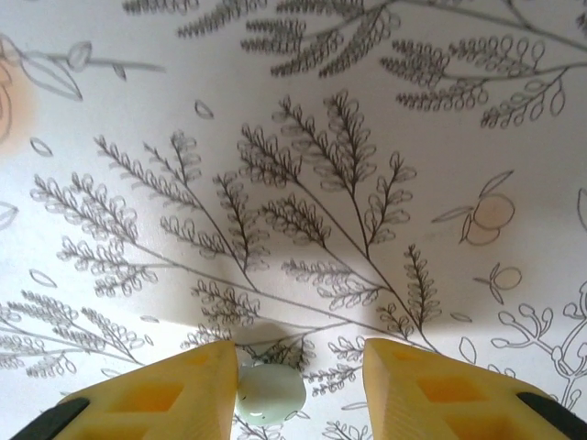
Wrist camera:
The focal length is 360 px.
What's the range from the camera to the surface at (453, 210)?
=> 83 millimetres
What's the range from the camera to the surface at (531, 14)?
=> 65 millimetres
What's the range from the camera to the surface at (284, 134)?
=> 76 millimetres
